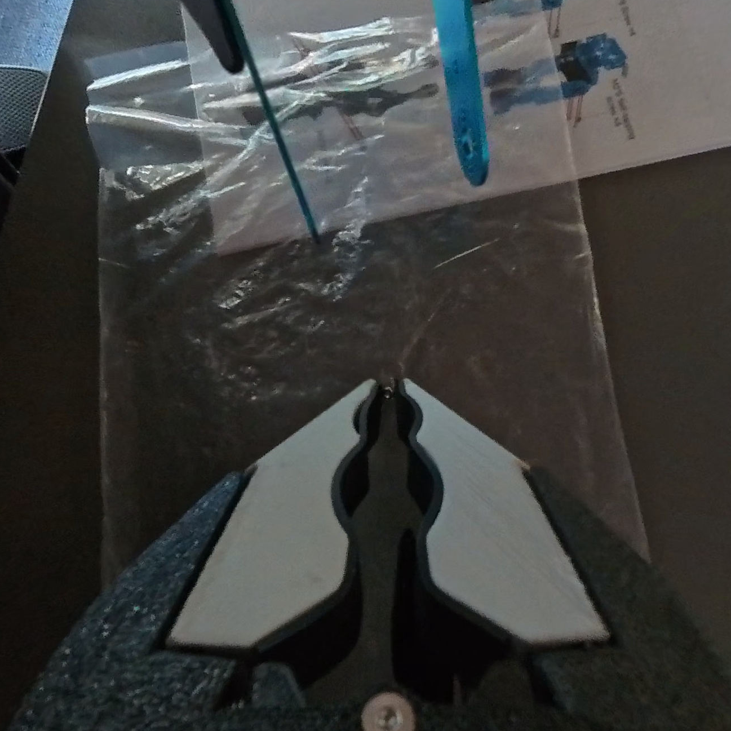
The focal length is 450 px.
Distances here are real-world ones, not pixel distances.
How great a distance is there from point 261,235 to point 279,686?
0.156 meters

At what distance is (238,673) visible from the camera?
0.056m

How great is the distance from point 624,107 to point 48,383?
0.767 ft

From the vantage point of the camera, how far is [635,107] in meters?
0.177

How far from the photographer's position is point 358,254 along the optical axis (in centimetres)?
17.3

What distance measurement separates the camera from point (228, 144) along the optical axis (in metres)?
0.193

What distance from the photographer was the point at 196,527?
0.264 ft

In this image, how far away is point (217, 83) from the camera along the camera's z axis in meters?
0.202

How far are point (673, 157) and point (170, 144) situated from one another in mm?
188

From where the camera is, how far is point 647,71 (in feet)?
0.593

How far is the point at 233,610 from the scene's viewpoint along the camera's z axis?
6.4 centimetres

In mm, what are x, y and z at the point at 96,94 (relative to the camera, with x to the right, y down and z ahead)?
(-106, -104, 207)

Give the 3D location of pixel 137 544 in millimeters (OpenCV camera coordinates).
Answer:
(-77, 62, 151)

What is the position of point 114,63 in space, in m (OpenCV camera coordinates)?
(-0.100, -0.118, 0.211)

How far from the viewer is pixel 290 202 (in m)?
0.183
